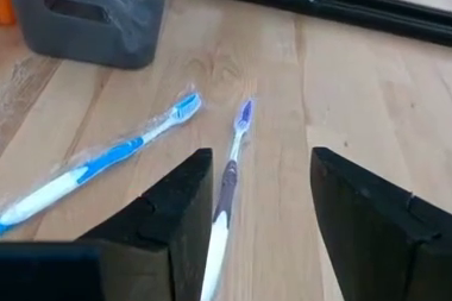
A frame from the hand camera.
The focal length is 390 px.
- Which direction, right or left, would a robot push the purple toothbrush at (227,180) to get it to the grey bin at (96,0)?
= left
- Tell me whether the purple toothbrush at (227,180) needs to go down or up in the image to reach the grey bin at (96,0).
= up
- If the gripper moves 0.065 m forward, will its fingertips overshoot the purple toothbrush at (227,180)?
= nope
